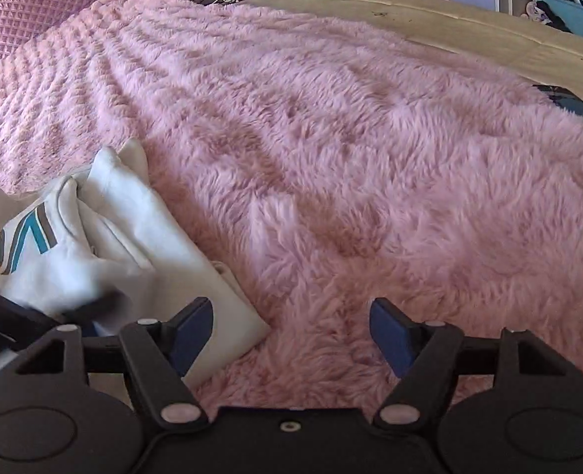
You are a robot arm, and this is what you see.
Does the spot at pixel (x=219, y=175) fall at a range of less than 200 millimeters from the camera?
No.
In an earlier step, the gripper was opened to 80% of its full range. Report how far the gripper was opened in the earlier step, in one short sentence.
The gripper was opened to 80% of its full range.
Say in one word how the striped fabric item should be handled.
Gently
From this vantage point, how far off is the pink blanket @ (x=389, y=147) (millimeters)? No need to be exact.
It's 233 millimeters away.
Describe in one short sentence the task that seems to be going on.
The robot seems to be picking up or folding a white cloth that lies on a fluffy pink blanket.
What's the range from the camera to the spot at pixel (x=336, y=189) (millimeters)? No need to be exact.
231 millimeters.
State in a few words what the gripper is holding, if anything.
Nothing that can be seen
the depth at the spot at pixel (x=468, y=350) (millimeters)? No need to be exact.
That's 82 millimeters.
